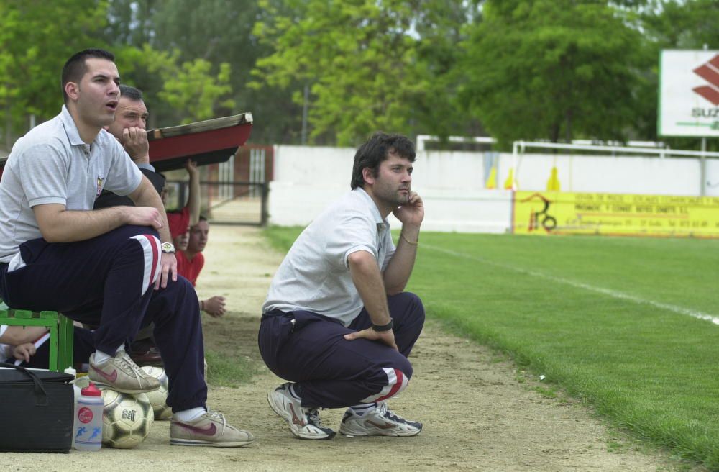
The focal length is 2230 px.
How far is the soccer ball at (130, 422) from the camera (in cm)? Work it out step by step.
Edges: (127, 394), (127, 448)
Physical size ~ 24.9 cm
Size in pixels = 448 - 394 = 54 px
Distance from the camera = focal length * physical size / size in pixels = 2230 * 24.9 / 54 = 1028.3 cm
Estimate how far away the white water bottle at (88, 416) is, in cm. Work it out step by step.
Edges: (91, 382), (86, 451)
Physical size ~ 30.3 cm
Size in pixels = sqrt((91 - 86)**2 + (451 - 382)**2) = 69 px
Distance from the camera = focal length * physical size / size in pixels = 2230 * 30.3 / 69 = 979.3 cm
